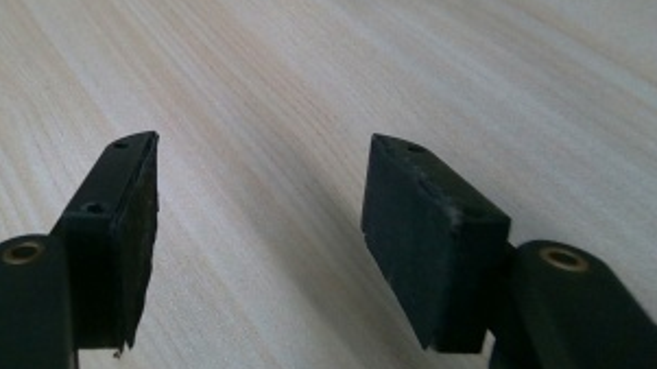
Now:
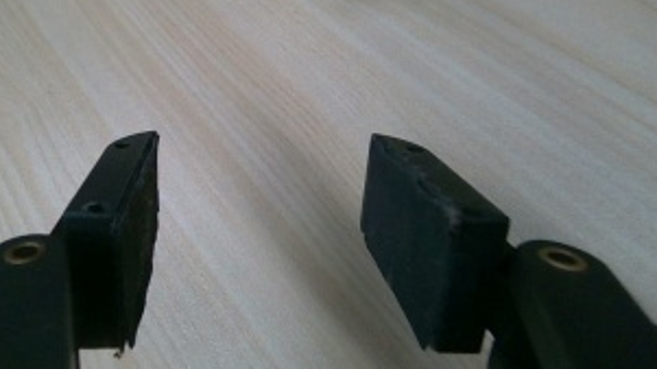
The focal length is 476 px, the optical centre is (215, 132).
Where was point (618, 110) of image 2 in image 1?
[650, 111]
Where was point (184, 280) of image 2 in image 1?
[190, 285]
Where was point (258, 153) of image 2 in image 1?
[267, 153]
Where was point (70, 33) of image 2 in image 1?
[69, 25]
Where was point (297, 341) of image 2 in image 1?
[309, 351]
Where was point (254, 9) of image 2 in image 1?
[262, 1]
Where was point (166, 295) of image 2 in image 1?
[172, 301]
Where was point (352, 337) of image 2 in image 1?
[367, 347]
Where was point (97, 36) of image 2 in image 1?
[96, 28]
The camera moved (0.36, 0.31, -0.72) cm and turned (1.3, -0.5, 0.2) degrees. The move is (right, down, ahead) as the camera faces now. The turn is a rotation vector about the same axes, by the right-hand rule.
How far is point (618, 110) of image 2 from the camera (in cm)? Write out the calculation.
In image 1: (650, 111)
Lens distortion: small
With the camera's turn undone = (650, 111) rotated by (-1.3, 0.5, -0.2) degrees = (657, 120)
Disparity in x = 657 - 618 = 39 px
Pixels from centre = 657 - 215 = 442 px
Depth = (focal length * move right - pixels from centre * move ahead) / disparity = (476 * 0.36 - 442 * (-0.72)) / 39 = (171.36 - (-318.24)) / 39 = 489.6 / 39 = 12.6 cm
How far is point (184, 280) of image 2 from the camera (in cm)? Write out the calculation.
In image 1: (190, 285)
Lens distortion: small
With the camera's turn undone = (190, 285) rotated by (-1.3, 0.5, -0.2) degrees = (195, 297)
Disparity in y = 297 - 280 = 17 px
Pixels from centre = 297 - 132 = 165 px
Depth = (focal length * move down - pixels from centre * move ahead) / disparity = (476 * 0.31 - 165 * (-0.72)) / 17 = (147.56 - (-118.8)) / 17 = 266.36 / 17 = 15.7 cm
